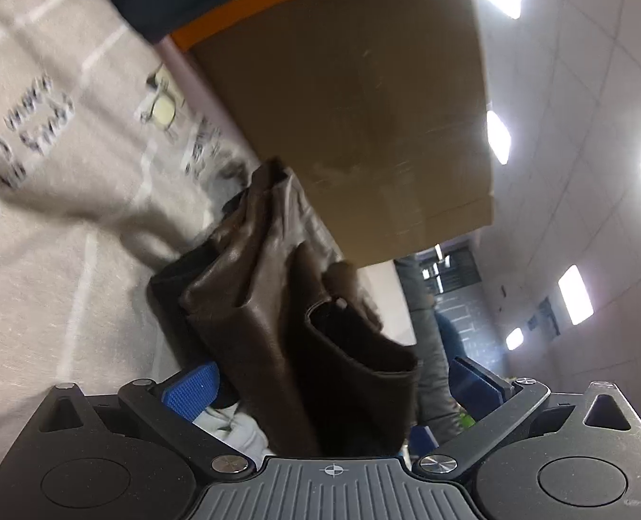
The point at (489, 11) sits 2.65m from the camera.
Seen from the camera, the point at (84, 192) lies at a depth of 0.11m.
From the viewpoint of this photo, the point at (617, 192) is 1.92m away.
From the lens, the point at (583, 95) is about 1.92m away.
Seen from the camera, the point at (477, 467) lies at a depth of 0.06m.
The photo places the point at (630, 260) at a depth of 1.96m.
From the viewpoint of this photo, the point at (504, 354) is 5.08m away.
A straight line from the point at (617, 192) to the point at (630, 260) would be 0.55m long.
